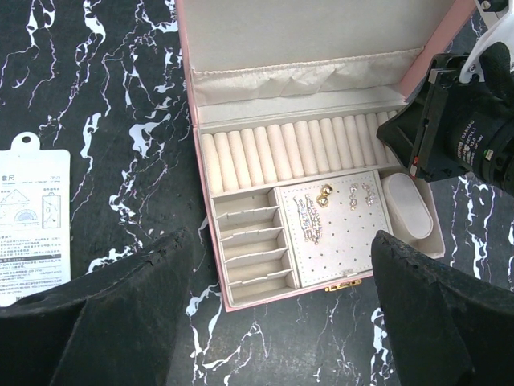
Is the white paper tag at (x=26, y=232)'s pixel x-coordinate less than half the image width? yes
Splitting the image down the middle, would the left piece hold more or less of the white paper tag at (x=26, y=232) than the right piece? more
